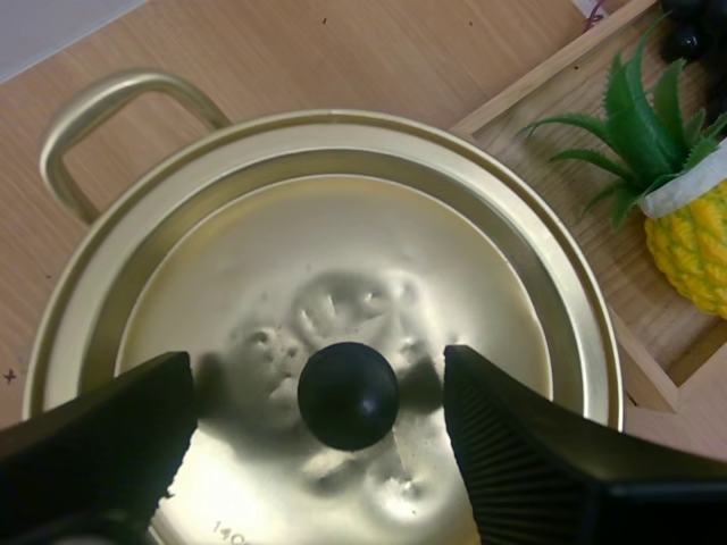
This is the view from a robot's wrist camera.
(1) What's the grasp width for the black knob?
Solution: Maybe 2.4cm.
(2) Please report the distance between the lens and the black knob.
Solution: 10.1cm, roughly.
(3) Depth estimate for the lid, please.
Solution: It's 13.7cm away.
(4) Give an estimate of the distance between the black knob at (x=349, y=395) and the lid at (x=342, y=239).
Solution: Approximately 5.3cm.
